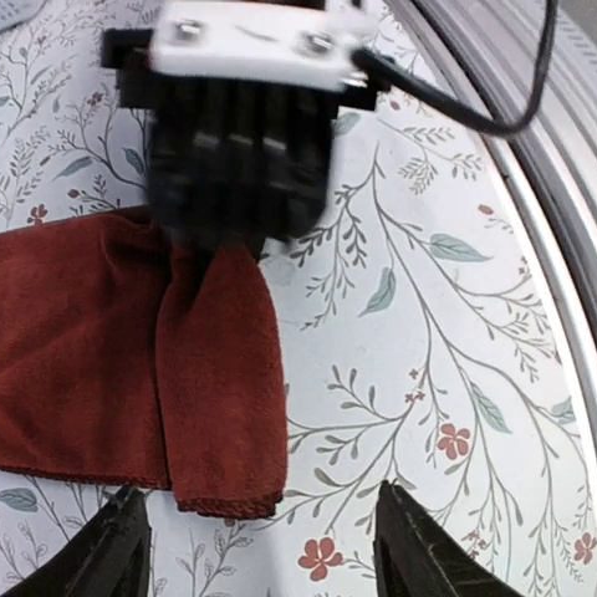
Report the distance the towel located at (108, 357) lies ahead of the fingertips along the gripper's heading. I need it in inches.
Roughly 3.8 inches ahead of the tips.

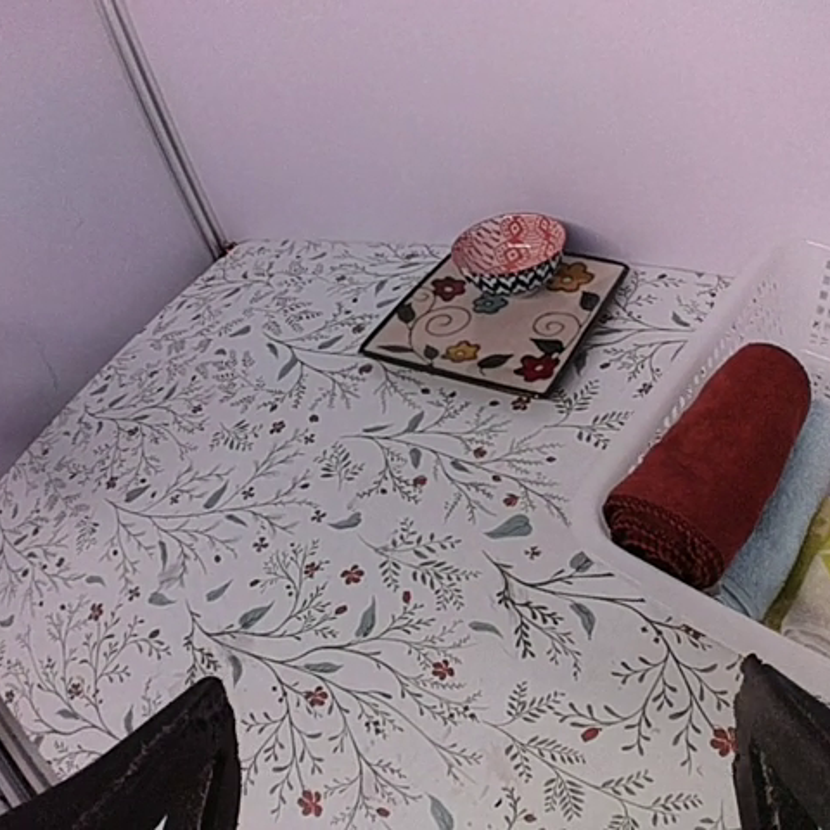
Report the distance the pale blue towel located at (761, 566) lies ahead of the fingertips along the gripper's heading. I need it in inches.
Roughly 6.5 inches ahead of the tips.

